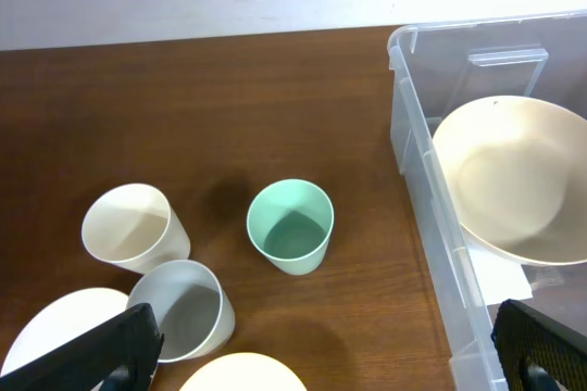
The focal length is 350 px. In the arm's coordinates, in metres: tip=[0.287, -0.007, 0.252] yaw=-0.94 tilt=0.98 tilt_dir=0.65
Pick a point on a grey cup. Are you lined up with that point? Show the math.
Grey cup: at (183, 310)
Going straight down, the gripper lands at: (333, 376)
Error right in the image ~ -0.148 m
Error up in the image ~ 0.056 m
Image right, in the arm's axes = (cos(yaw), sin(yaw)) = (cos(-0.94), sin(-0.94)) = (0.590, -0.808)
Image up, in the arm's axes = (-sin(yaw), cos(yaw)) = (0.808, 0.590)
Move = error right * image right + error up * image up = -0.148 * (0.590, -0.808) + 0.056 * (0.808, 0.590) = (-0.042, 0.153) m
New position = tip + move = (0.287, -0.007) + (-0.042, 0.153) = (0.245, 0.146) m
Length of the move = sqrt((-0.042)**2 + 0.153**2) = 0.159 m
Lined up (within 0.02 m)? 0.159 >= 0.02, so no
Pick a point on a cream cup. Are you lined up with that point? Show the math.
Cream cup: at (134, 226)
Going straight down, the gripper lands at: (333, 376)
Error right in the image ~ -0.206 m
Error up in the image ~ 0.135 m
Image right, in the arm's axes = (cos(yaw), sin(yaw)) = (cos(-0.94), sin(-0.94)) = (0.590, -0.808)
Image up, in the arm's axes = (-sin(yaw), cos(yaw)) = (0.808, 0.590)
Move = error right * image right + error up * image up = -0.206 * (0.590, -0.808) + 0.135 * (0.808, 0.590) = (-0.012, 0.246) m
New position = tip + move = (0.287, -0.007) + (-0.012, 0.246) = (0.275, 0.239) m
Length of the move = sqrt((-0.012)**2 + 0.246**2) = 0.246 m
Lined up (within 0.02 m)? 0.246 >= 0.02, so no
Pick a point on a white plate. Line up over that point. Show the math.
White plate: at (41, 337)
Going straight down, the gripper lands at: (333, 376)
Error right in the image ~ -0.262 m
Error up in the image ~ 0.026 m
Image right, in the arm's axes = (cos(yaw), sin(yaw)) = (cos(-0.94), sin(-0.94)) = (0.590, -0.808)
Image up, in the arm's axes = (-sin(yaw), cos(yaw)) = (0.808, 0.590)
Move = error right * image right + error up * image up = -0.262 * (0.590, -0.808) + 0.026 * (0.808, 0.590) = (-0.134, 0.227) m
New position = tip + move = (0.287, -0.007) + (-0.134, 0.227) = (0.153, 0.220) m
Length of the move = sqrt((-0.134)**2 + 0.227**2) = 0.264 m
Lined up already (within 0.02 m)? 0.264 >= 0.02, so no
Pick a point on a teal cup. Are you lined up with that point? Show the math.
Teal cup: at (291, 226)
Going straight down, the gripper lands at: (333, 376)
Error right in the image ~ -0.046 m
Error up in the image ~ 0.145 m
Image right, in the arm's axes = (cos(yaw), sin(yaw)) = (cos(-0.94), sin(-0.94)) = (0.590, -0.808)
Image up, in the arm's axes = (-sin(yaw), cos(yaw)) = (0.808, 0.590)
Move = error right * image right + error up * image up = -0.046 * (0.590, -0.808) + 0.145 * (0.808, 0.590) = (0.090, 0.123) m
New position = tip + move = (0.287, -0.007) + (0.090, 0.123) = (0.377, 0.116) m
Length of the move = sqrt(0.090**2 + 0.123**2) = 0.152 m
Lined up (within 0.02 m)? 0.152 >= 0.02, so no
